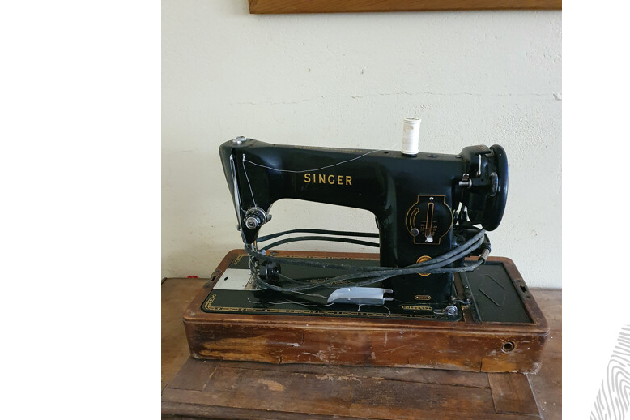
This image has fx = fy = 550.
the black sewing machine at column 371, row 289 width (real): 16.8 inches
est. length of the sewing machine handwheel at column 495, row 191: 4.6 inches
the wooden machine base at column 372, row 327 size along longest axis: 20.4 inches
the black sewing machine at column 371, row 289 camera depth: 32.3 inches
